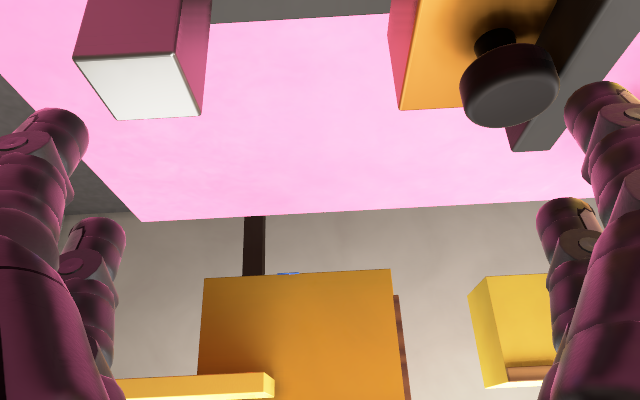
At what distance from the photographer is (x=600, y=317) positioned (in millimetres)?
55

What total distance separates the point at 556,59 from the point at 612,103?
3.17 inches

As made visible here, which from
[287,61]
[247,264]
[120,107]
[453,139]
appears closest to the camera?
[120,107]

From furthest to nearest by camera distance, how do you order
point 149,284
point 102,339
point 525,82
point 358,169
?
point 149,284, point 358,169, point 525,82, point 102,339

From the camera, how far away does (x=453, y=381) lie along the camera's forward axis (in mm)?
1950

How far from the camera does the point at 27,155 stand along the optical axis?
0.322ft

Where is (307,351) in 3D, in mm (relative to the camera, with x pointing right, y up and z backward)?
(-26, -314, -935)

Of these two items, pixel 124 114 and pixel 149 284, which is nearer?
pixel 124 114

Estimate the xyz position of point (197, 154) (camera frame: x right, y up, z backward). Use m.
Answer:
(-0.154, 0.057, -0.566)

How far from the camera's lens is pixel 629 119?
0.098 meters

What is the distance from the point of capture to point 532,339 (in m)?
1.025

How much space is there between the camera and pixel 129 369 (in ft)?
6.634

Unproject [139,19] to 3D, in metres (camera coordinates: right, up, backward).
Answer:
(-0.071, 0.071, -0.178)

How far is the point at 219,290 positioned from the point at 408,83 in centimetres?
86.9

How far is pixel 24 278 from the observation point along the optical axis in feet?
0.209

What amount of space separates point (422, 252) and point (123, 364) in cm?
148.3

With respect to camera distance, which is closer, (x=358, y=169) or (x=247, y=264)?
(x=358, y=169)

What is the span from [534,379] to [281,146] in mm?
802

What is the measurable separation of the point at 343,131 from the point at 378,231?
1779 millimetres

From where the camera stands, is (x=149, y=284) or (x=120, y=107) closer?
(x=120, y=107)

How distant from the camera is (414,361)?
1.993m

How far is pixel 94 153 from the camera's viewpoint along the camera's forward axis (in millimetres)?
555

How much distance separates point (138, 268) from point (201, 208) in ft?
5.656
